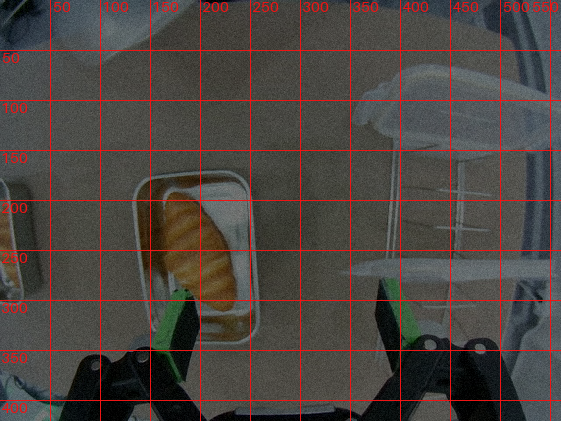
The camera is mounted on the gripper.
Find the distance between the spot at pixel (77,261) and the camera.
378 millimetres
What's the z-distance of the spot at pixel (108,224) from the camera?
371 millimetres
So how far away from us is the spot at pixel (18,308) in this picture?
392 millimetres
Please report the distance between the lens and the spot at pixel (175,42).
345 millimetres
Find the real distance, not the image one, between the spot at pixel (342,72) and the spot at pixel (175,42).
210 millimetres
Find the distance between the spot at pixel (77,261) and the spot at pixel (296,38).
410 millimetres
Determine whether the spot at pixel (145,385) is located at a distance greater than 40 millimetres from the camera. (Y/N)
Y
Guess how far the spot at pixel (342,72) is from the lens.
345 millimetres
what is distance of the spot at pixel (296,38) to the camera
342 millimetres
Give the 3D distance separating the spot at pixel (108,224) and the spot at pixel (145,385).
348 millimetres
